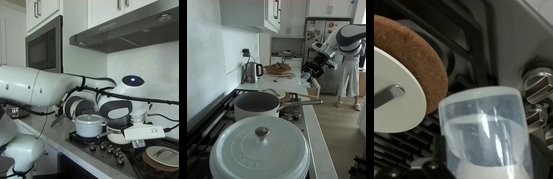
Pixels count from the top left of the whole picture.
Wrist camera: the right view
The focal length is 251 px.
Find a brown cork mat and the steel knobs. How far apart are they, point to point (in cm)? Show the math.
Brown cork mat: pixel (413, 51), depth ≈ 28.9 cm
Steel knobs: pixel (540, 84), depth ≈ 31.8 cm
Offset across the image ≈ 16.1 cm
Depth offset = 31.8 - 28.9 = 2.9 cm
Distance = √(offset across the image² + depth offset²) = √(16.1² + 2.9²) = 16.4 cm
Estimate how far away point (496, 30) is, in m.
0.31
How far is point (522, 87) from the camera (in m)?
0.37
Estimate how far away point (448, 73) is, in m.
0.33
